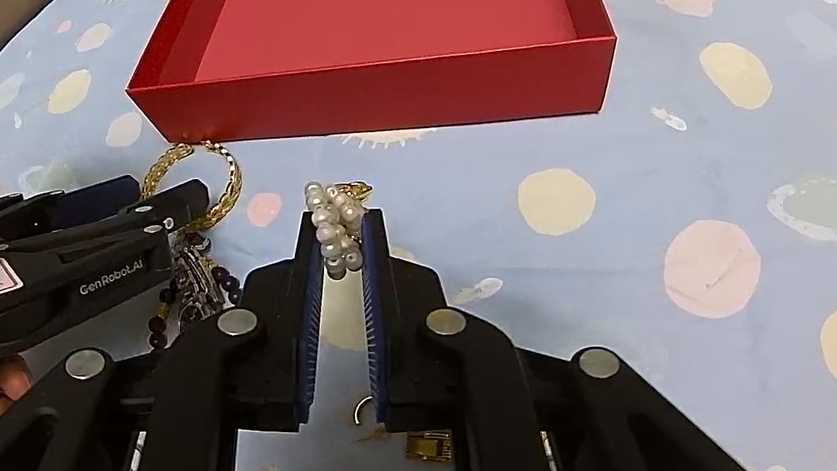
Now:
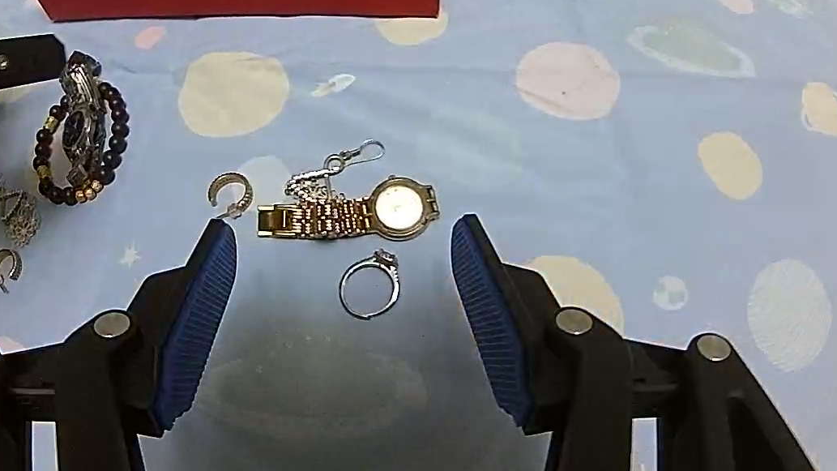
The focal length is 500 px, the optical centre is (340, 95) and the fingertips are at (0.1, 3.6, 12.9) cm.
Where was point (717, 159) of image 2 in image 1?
[835, 340]
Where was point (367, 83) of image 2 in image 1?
[515, 289]
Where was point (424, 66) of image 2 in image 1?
[573, 268]
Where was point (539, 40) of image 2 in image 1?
[685, 220]
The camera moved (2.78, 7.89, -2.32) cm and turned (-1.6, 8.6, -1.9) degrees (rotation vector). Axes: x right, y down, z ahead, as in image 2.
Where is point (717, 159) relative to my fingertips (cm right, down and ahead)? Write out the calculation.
Match in image 1: (835, 340)
Lens distortion: too large to triangulate
Estimated depth ≈ 16.4 cm
Right of the camera ≈ 15.8 cm
Down from the camera ≈ 2.7 cm
Offset = (right, down, depth) − fingertips = (15.8, 2.7, 16.4) − (0.1, 3.6, 12.9) = (15.7, -0.9, 3.5) cm
Would the fingertips close on that exact spot? no
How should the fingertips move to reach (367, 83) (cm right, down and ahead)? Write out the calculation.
Match in image 1: (515, 289)
Lens distortion: too large to triangulate
Estimated depth ≈ 21.4 cm
Right of the camera = (x − centre x) × depth ÷ focal length = (367 − 340) × 21.4 ÷ 500 = 1.2 cm
Down from the camera = (y − centre y) × depth ÷ focal length = (83 − 95) × 21.4 ÷ 500 = -0.5 cm
Offset = (right, down, depth) − fingertips = (1.2, -0.5, 21.4) − (0.1, 3.6, 12.9) = (1.1, -4.1, 8.5) cm
Would the fingertips close on that exact spot? no
